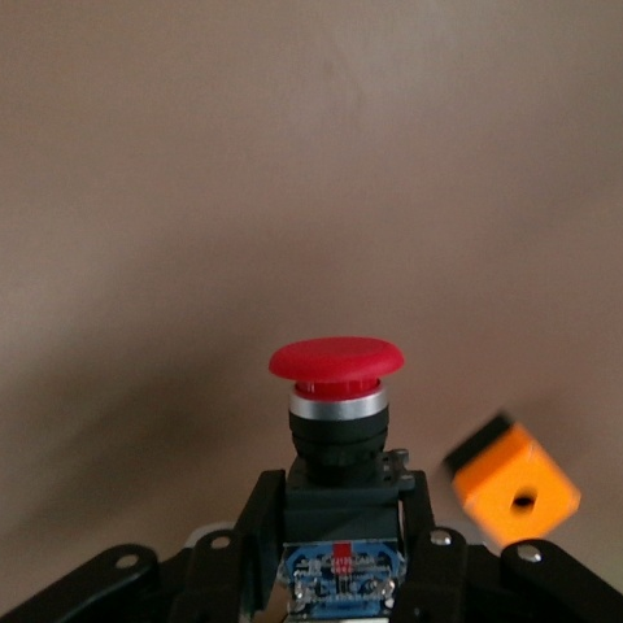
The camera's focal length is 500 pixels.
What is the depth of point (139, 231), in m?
0.365
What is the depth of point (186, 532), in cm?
43.6
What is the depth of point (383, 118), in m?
0.370
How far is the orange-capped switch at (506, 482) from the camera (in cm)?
40.6
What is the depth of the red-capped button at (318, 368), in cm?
14.2
